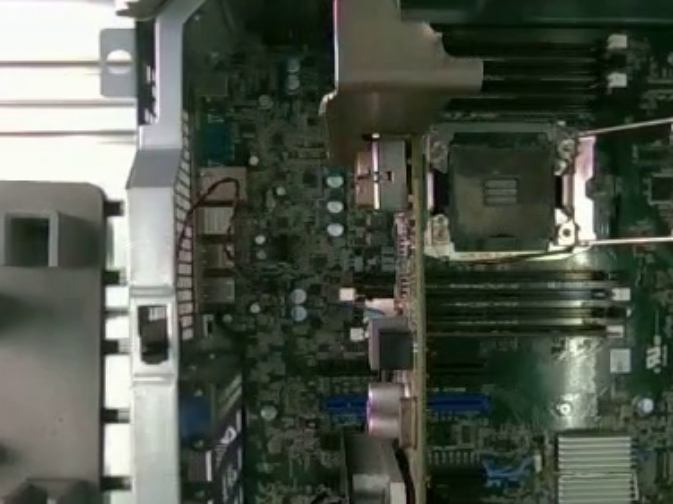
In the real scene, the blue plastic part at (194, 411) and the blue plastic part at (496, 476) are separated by 0.19 m, point to point.
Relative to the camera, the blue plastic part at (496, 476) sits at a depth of 0.39 m.
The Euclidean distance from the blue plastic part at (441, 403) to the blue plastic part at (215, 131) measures 0.19 m.
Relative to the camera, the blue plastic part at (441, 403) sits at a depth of 0.39 m.
